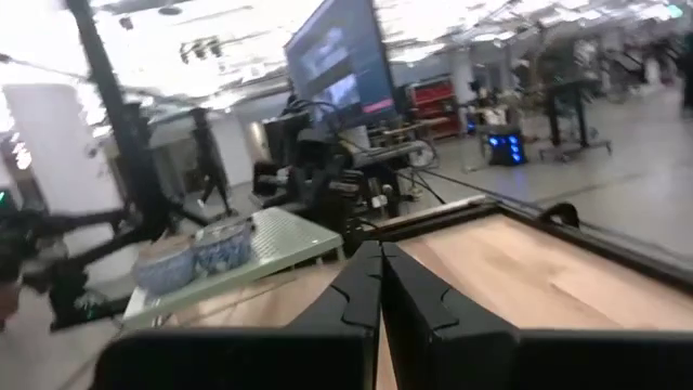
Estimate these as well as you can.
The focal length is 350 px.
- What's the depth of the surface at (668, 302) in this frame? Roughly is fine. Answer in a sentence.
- The range from the camera to the surface at (668, 302) is 0.4 m.
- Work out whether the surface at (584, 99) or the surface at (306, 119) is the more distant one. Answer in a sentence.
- Of the surface at (584, 99) and the surface at (306, 119), the more distant from the viewpoint is the surface at (584, 99).
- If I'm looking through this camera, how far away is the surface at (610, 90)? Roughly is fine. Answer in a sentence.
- The estimated depth of the surface at (610, 90) from the camera is 5.3 m.
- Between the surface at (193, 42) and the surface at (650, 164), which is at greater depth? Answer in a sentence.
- Of the surface at (193, 42) and the surface at (650, 164), the one with the larger depth is the surface at (193, 42).
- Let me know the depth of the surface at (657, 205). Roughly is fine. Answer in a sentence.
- From the look of it, the surface at (657, 205) is 2.6 m from the camera.
